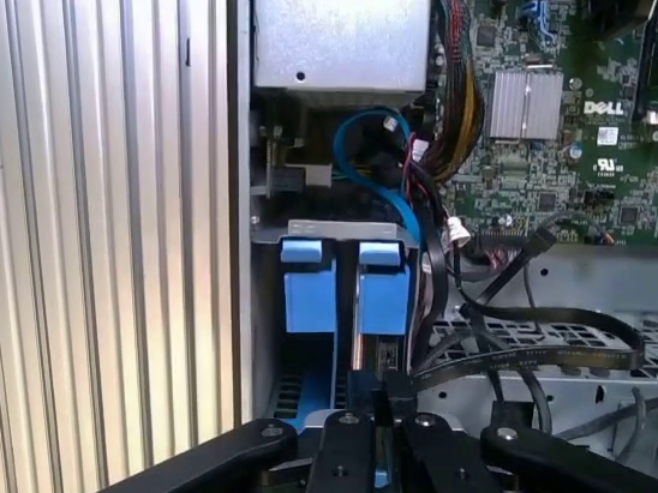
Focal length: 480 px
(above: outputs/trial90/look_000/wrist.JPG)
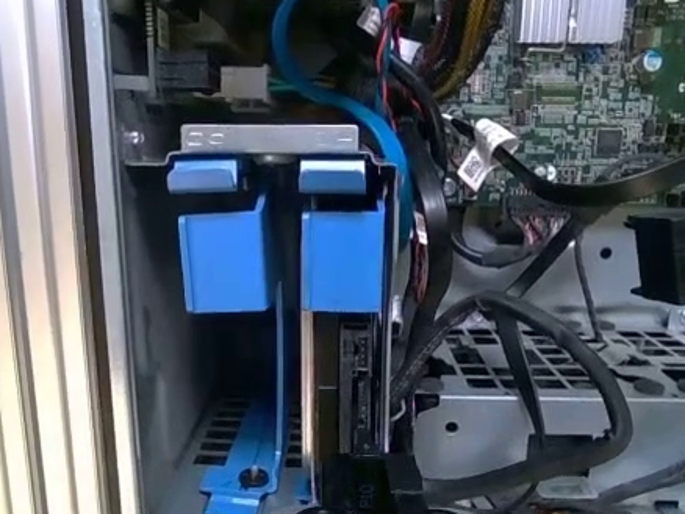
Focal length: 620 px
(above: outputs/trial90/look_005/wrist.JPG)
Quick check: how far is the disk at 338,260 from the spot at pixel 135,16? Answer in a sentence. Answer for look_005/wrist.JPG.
That's roughly 81 mm.
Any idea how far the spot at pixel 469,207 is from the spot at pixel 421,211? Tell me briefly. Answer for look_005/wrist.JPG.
approx 112 mm
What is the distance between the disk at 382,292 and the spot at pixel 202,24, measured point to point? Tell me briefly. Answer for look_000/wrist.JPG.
Estimated: 241 mm.
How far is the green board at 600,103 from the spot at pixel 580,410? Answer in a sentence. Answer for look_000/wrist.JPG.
It comes to 194 mm.
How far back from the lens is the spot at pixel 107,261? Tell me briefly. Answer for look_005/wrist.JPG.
Somewhere near 147 mm.
